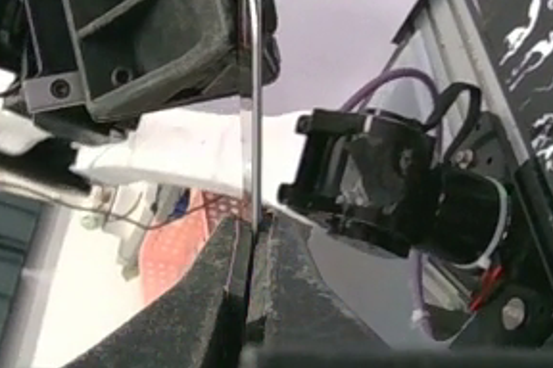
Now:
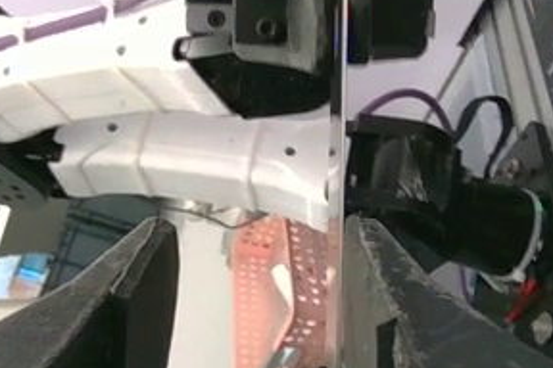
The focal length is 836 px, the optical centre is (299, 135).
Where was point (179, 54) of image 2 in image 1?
hidden
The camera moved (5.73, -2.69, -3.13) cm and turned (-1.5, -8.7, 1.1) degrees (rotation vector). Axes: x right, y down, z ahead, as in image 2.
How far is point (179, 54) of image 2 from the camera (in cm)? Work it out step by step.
Match in image 1: hidden, so can't triangulate
Estimated depth: about 41.0 cm
